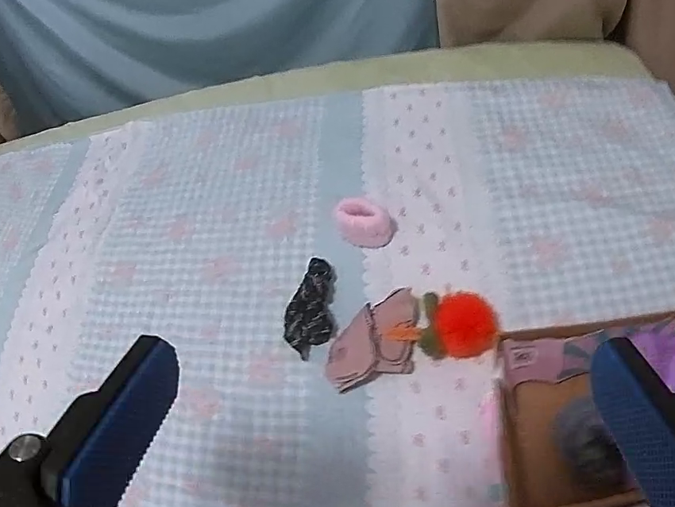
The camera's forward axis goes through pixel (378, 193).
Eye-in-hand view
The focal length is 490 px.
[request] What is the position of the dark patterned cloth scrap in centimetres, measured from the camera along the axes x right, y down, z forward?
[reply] (-8.6, 13.5, 56.7)
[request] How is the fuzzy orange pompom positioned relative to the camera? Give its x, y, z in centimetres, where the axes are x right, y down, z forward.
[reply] (8.6, 12.6, 49.8)
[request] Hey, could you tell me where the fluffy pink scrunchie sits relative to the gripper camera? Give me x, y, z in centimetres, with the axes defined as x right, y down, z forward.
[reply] (-2.1, 3.1, 61.2)
